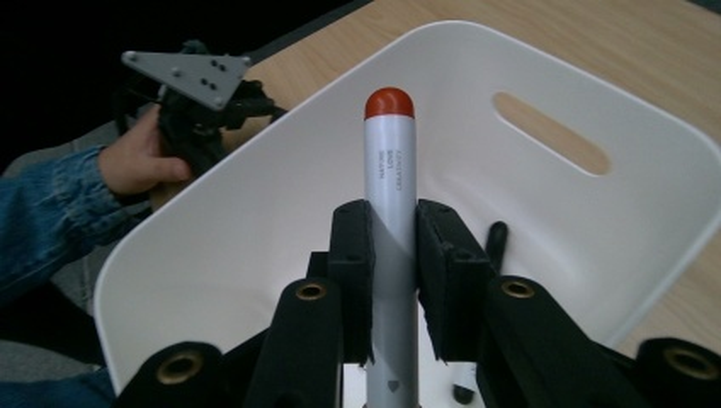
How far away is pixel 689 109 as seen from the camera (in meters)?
0.323

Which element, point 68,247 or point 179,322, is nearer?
point 179,322

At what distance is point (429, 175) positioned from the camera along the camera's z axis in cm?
32.6

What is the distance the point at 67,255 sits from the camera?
12.96 inches

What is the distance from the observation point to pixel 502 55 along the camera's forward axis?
0.216 m

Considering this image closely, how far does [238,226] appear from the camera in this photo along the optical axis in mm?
247

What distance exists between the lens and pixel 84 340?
16.92 inches

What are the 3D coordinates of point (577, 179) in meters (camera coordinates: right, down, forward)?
(0.135, -0.015, 0.228)

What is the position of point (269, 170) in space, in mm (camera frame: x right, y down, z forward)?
(-57, -21, 233)

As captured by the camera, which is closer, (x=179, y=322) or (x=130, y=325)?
(x=130, y=325)

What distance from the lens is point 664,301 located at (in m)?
0.254

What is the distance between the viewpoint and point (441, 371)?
25.9cm

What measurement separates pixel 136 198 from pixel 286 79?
0.714 ft

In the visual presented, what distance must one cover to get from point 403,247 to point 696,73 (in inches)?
16.10

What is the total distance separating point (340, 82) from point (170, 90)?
154mm

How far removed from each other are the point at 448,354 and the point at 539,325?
0.022m

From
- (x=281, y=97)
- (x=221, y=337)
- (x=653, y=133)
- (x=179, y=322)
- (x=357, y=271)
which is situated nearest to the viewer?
(x=357, y=271)
